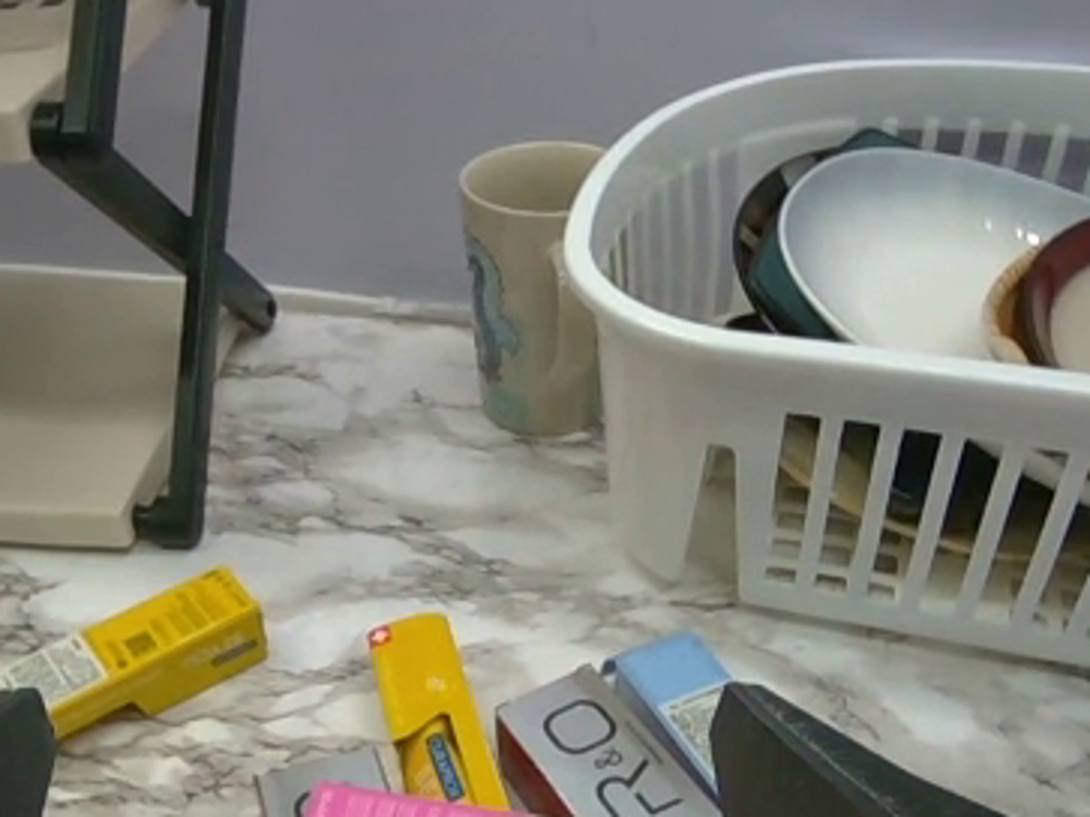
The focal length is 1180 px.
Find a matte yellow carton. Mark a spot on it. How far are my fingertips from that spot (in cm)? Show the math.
Where the fingertips would meet: at (374, 716), depth ≈ 14.9 cm
Matte yellow carton: at (196, 635), depth ≈ 51.9 cm
Ahead = object depth − fingertip depth = 51.9 − 14.9 = 37.0 cm
Right of the fingertips ≈ -9.3 cm
Down from the fingertips ≈ 1.4 cm
Straight-line distance = √(ahead² + right² + down²) = √(37.0² + (-9.3)² + 1.4²) = 38.2 cm
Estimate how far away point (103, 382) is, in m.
0.695
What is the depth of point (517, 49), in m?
0.693
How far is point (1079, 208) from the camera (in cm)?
58.1
